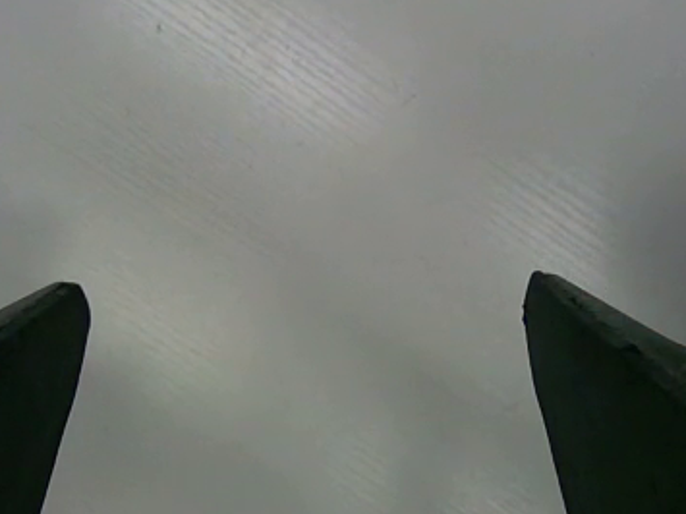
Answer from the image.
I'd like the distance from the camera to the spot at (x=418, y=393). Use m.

about 0.376 m

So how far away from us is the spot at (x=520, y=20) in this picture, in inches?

about 13.9 in

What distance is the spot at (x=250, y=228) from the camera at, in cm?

about 37.3 cm

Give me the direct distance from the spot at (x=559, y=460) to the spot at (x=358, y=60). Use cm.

about 26.3 cm

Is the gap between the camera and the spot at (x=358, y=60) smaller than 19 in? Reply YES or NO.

YES

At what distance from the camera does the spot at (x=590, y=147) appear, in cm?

about 35.7 cm

